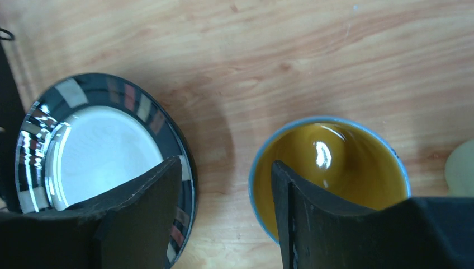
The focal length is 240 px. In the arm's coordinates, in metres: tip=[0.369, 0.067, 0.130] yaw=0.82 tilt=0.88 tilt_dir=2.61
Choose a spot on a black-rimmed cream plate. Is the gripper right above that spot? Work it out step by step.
Black-rimmed cream plate: pixel (99, 133)
Going straight down, the gripper lands at: (257, 147)
Error right in the image ~ -0.163 m
Error up in the image ~ 0.016 m
Image right, in the arm's axes = (cos(yaw), sin(yaw)) = (cos(0.82), sin(0.82)) = (0.682, 0.731)
Image up, in the arm's axes = (-sin(yaw), cos(yaw)) = (-0.731, 0.682)
Move = error right * image right + error up * image up = -0.163 * (0.682, 0.731) + 0.016 * (-0.731, 0.682) = (-0.123, -0.108) m
Goal = tip + move = (0.369, 0.067) + (-0.123, -0.108) = (0.246, -0.041) m
Length of the move = sqrt((-0.123)**2 + (-0.108)**2) = 0.164 m
Lined up (within 0.02 m)? 0.164 >= 0.02, so no
